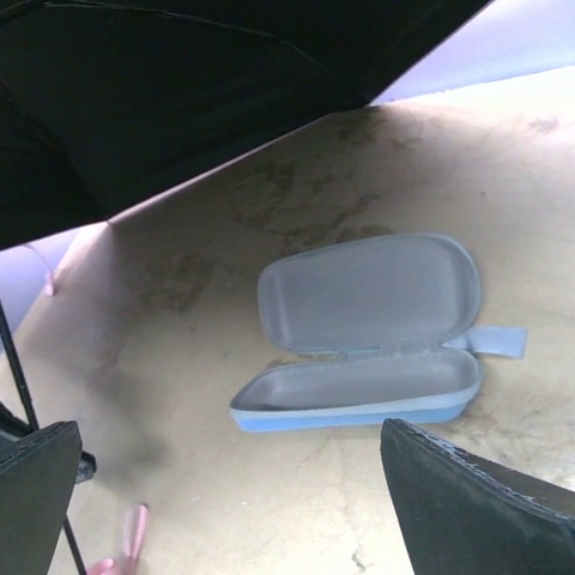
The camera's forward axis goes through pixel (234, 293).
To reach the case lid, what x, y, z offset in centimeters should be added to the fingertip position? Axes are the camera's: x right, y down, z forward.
(11.2, -3.6, 26.9)

